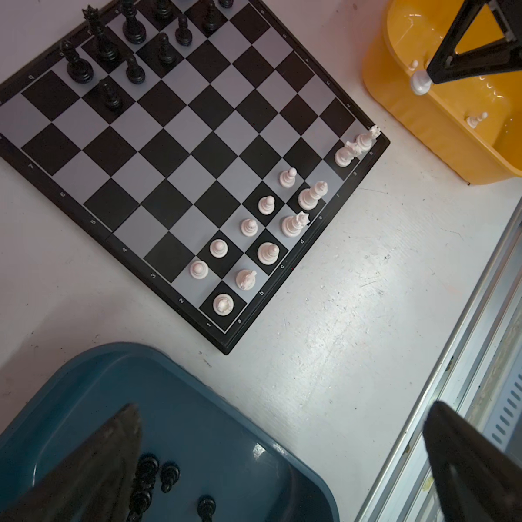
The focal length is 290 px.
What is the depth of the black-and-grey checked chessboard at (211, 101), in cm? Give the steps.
True size ≈ 27.8 cm
Edges: (92, 236), (281, 24)
Size in the image = sqrt((281 - 92)^2 + (236 - 24)^2) = 284 px
Depth = focal length * true size / size in the image = 290 * 27.8 / 284 = 28.4 cm
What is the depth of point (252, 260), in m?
0.281
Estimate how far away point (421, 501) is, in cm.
31.7
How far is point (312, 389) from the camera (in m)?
0.301
